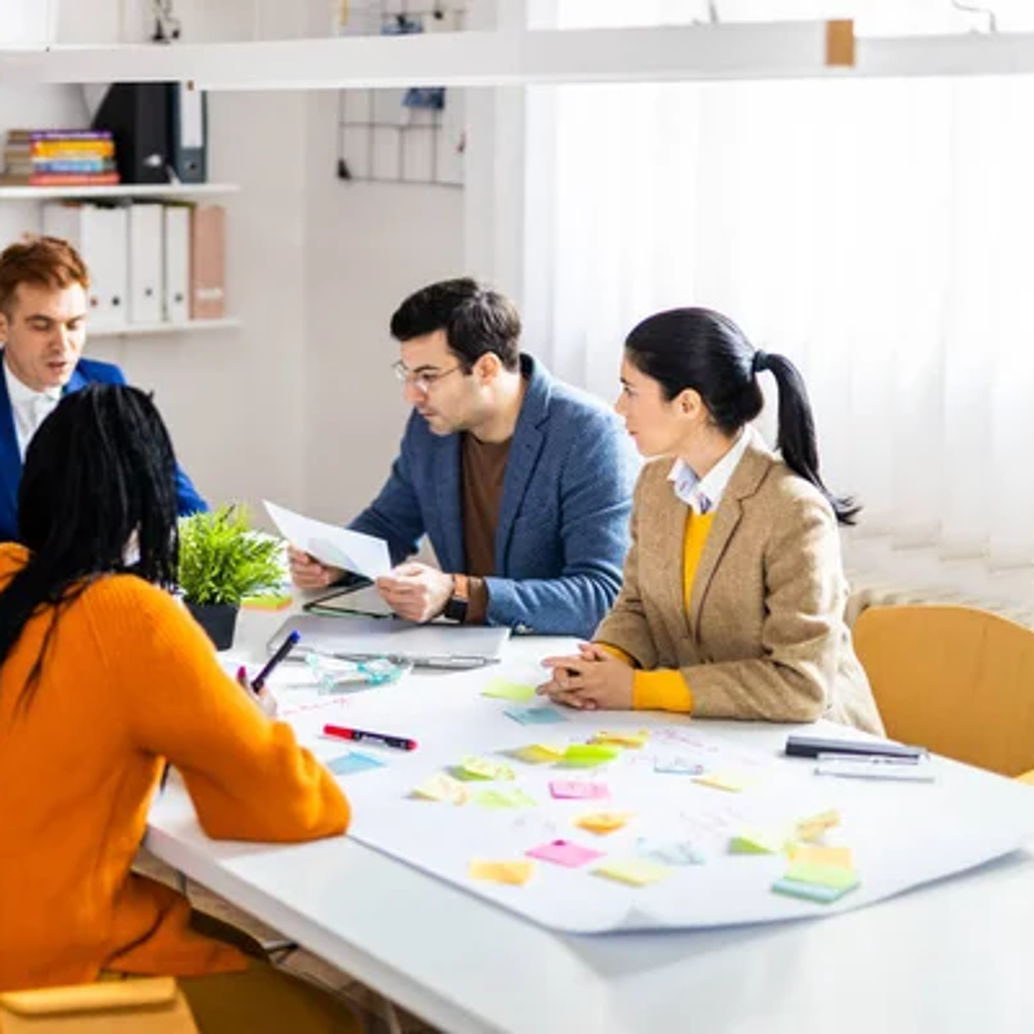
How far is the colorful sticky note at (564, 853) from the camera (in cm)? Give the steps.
Endpoints: (526, 853), (601, 854)
Actual span: about 8.3 cm
Apparent span = sqrt((601 - 526)^2 + (854 - 853)^2) = 75 px
Focal length: about 2050 px
Depth = focal length * actual span / apparent span = 2050 * 8.3 / 75 = 226.9 cm
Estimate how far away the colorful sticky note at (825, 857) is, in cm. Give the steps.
Endpoints: (790, 851), (853, 858)
Actual span: about 6.9 cm
Apparent span = sqrt((853 - 790)^2 + (858 - 851)^2) = 63 px
Depth = focal length * actual span / apparent span = 2050 * 6.9 / 63 = 224.5 cm
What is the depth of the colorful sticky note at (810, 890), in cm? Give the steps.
Endpoints: (772, 886), (853, 891)
Actual span: about 8.5 cm
Apparent span = sqrt((853 - 772)^2 + (891 - 886)^2) = 81 px
Depth = focal length * actual span / apparent span = 2050 * 8.5 / 81 = 215.1 cm
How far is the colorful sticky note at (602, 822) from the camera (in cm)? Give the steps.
Endpoints: (574, 822), (629, 822)
Actual span: about 6.2 cm
Apparent span = 629 - 574 = 55 px
Depth = focal length * actual span / apparent span = 2050 * 6.2 / 55 = 231.1 cm
